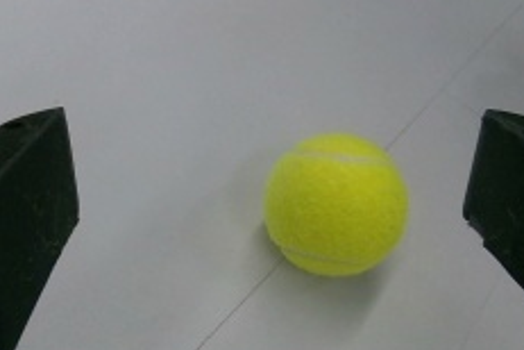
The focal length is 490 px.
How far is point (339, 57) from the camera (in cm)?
35.7
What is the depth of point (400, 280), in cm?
25.3
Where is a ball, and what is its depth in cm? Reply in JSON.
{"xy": [339, 205], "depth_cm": 20.4}
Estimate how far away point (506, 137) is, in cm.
9.0
